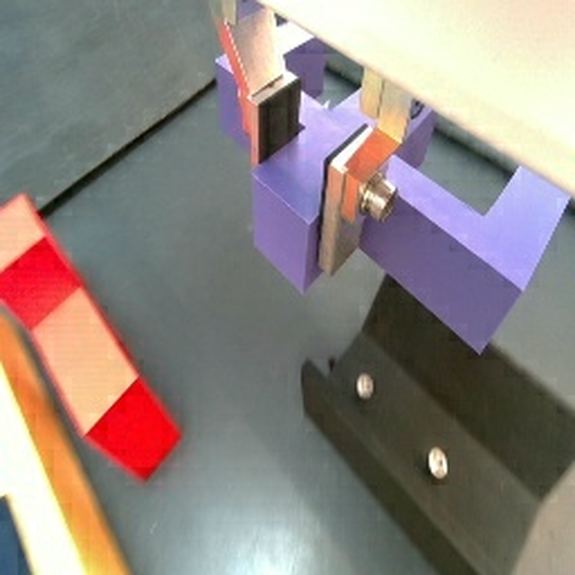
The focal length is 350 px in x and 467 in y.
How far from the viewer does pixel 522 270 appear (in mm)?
125

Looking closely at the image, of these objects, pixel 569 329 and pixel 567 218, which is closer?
pixel 569 329

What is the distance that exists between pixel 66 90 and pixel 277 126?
0.285 metres

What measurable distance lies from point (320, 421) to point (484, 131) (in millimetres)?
163

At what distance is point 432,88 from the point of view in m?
0.068

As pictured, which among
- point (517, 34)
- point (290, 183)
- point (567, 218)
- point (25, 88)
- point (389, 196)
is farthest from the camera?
point (25, 88)

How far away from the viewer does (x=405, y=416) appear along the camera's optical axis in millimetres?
212

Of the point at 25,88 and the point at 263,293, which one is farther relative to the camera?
the point at 25,88

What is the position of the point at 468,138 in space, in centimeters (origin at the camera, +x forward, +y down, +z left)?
(30.8, -10.1, -16.6)

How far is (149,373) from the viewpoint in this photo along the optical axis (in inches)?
9.76

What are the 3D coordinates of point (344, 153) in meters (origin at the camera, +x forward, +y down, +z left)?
(0.119, -0.035, -0.022)

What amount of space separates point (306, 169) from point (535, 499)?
179 mm

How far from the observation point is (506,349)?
23.1 cm

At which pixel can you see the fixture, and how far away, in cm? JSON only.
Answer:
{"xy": [448, 439], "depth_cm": 20.4}

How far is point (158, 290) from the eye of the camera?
27.9 centimetres

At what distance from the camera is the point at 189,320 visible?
0.264 meters

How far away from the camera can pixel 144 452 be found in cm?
20.2
